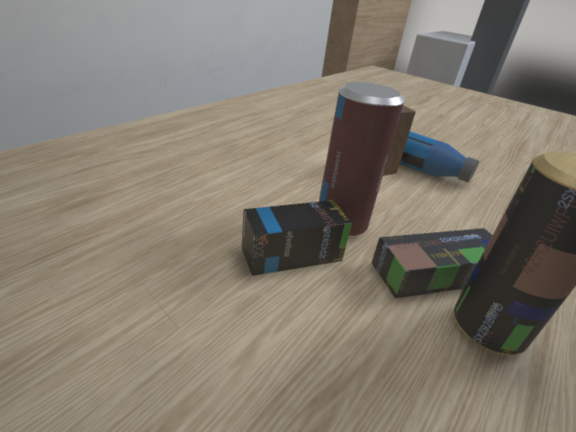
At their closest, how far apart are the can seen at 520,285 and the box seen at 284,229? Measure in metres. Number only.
0.095
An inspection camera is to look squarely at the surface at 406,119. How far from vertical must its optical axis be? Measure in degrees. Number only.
90
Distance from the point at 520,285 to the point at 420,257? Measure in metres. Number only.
0.076
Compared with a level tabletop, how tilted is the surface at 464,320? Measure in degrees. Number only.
90
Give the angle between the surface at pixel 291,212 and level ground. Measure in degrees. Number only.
0
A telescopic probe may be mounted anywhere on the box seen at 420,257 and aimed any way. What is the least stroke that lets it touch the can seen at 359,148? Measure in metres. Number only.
0.034
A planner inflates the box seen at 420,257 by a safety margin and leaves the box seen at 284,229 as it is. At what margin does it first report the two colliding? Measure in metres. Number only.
0.026
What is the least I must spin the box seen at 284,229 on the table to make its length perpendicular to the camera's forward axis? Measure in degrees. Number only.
20
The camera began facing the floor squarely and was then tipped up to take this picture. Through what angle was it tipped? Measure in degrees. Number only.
56
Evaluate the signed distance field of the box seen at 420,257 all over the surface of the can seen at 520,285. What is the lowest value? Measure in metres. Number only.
0.012
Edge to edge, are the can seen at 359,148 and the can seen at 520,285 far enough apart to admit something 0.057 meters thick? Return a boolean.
True
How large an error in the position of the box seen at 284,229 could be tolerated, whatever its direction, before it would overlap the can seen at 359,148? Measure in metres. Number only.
0.004
